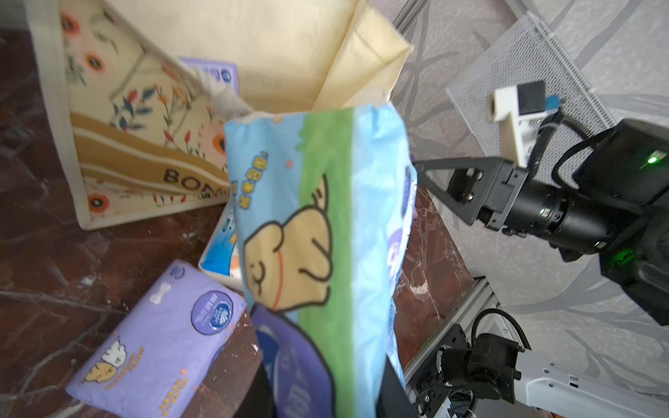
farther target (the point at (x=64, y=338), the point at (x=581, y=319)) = the point at (x=581, y=319)
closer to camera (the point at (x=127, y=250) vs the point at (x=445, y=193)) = the point at (x=445, y=193)
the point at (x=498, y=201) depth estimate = 237 mm
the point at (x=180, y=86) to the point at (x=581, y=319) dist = 873 mm
